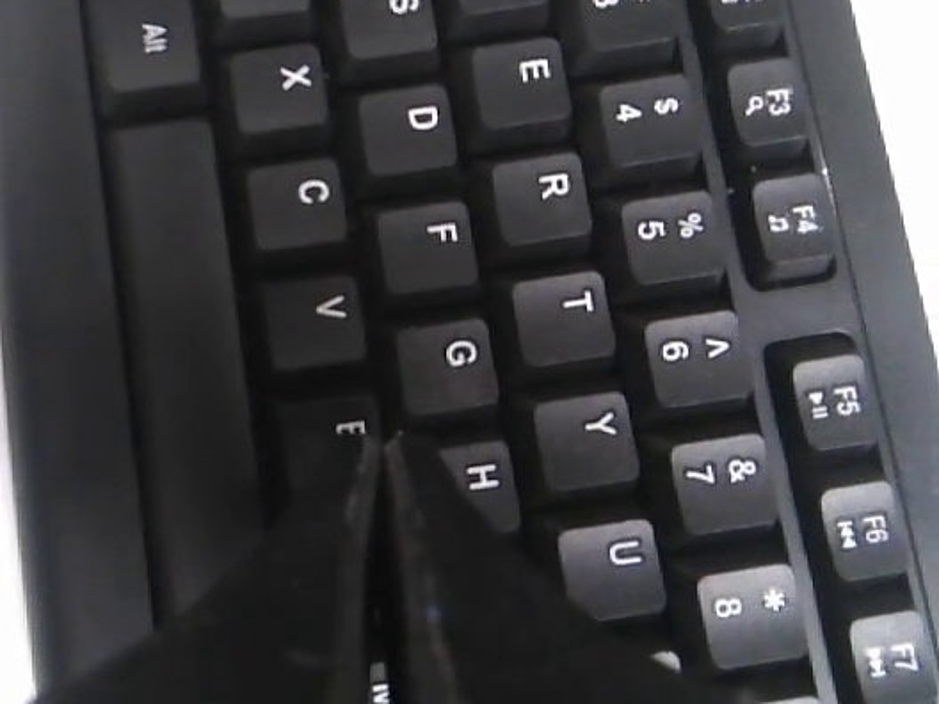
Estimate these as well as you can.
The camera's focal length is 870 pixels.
- the keyboard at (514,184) horizontal side vs hand: Right.
- the keyboard along-axis offset from the jaw tips: 34 mm.
- Aim at the keyboard image vertical direction: Up.
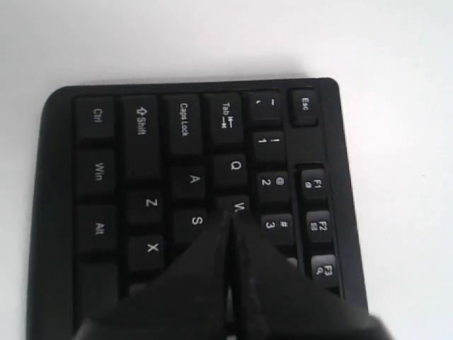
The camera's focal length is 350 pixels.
- the keyboard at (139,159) horizontal side vs hand: Left.
- the keyboard along-axis offset from the jaw tips: 41 mm.
- Aim at the keyboard image vertical direction: Up.
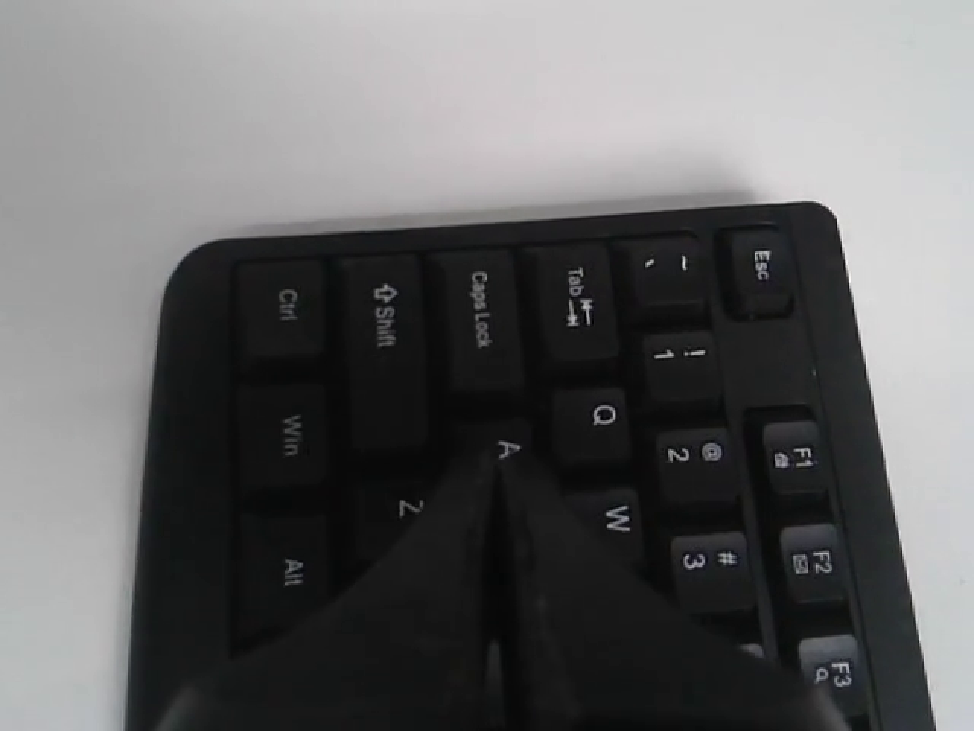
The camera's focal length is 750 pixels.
- the keyboard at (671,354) horizontal side vs hand: Right.
- the keyboard along-axis offset from the jaw tips: 34 mm.
- Aim at the keyboard image vertical direction: Up.
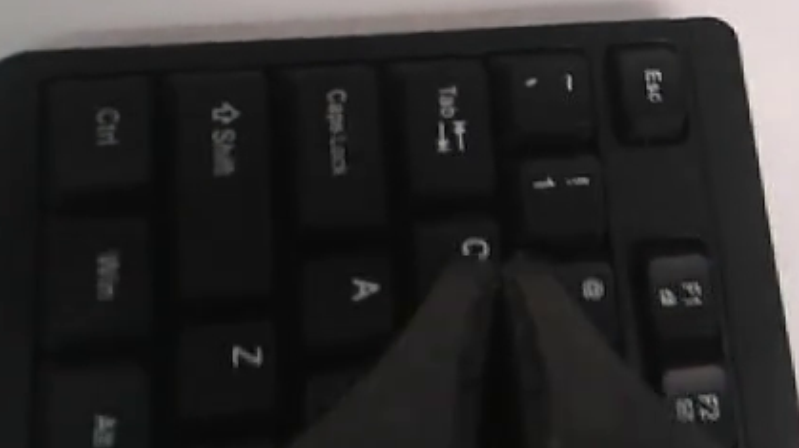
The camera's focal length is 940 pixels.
- the keyboard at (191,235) horizontal side vs hand: Left.
- the keyboard along-axis offset from the jaw tips: 36 mm.
